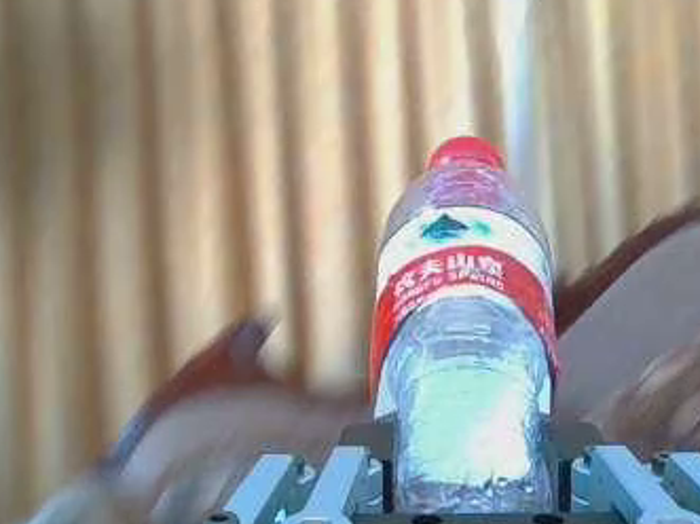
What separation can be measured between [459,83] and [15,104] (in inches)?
38.62

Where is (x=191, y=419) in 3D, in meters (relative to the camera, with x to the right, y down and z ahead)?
(-0.262, 0.264, 1.429)

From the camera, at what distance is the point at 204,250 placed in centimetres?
188.6

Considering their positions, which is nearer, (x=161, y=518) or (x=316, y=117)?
(x=161, y=518)

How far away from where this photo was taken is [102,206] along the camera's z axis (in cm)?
188.0

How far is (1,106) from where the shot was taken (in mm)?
1875

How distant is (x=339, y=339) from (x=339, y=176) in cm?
36.8

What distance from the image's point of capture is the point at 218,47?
1.917 meters

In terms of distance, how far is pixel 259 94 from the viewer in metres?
1.915

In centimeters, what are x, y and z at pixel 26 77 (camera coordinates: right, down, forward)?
(-70.3, -40.5, 187.9)

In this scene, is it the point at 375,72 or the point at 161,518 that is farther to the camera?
the point at 375,72

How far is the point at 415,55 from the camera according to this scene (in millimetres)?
1911

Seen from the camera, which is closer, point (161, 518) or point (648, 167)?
point (161, 518)

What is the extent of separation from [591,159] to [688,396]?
0.745 metres

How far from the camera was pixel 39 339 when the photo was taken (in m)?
1.838

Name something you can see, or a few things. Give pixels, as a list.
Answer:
- bottle [464,343]

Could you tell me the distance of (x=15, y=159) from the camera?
1.877 meters

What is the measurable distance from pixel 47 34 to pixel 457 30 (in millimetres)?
912
